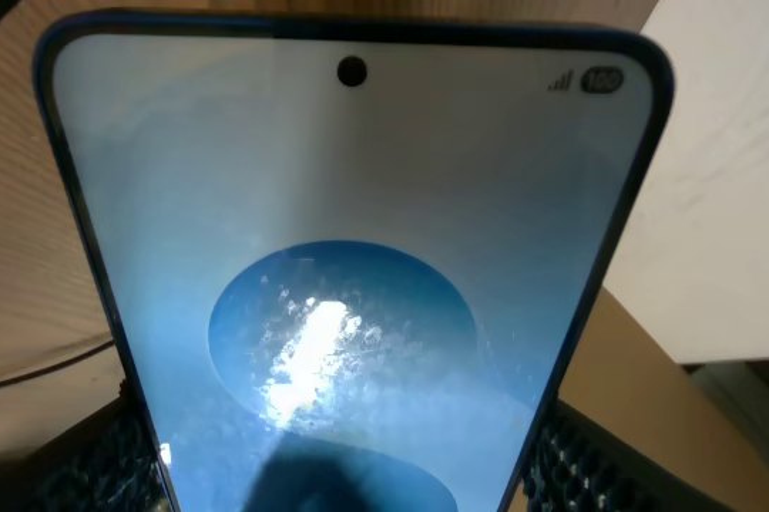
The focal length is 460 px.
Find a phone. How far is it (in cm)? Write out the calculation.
Location: (353, 182)
Edge pixels: (88, 258), (602, 277)
Apparent span = √((602 − 88)² + (277 − 258)²) = 514 px
True span ≈ 8.0 cm
Depth = focal length × true span ÷ apparent span = 460 × 8.0 ÷ 514 = 7.2 cm
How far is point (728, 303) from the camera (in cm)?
59.2
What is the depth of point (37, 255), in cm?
22.5
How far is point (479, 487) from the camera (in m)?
0.097
